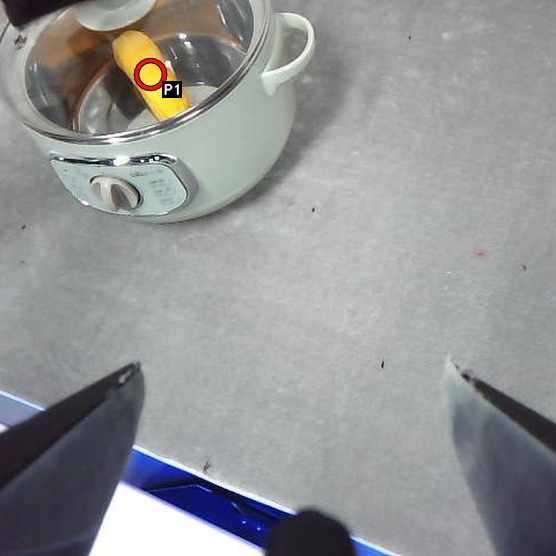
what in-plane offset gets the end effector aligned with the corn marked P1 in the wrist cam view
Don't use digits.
left fourteen centimetres, up seven centimetres
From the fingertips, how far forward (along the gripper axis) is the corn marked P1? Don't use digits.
forty-one centimetres
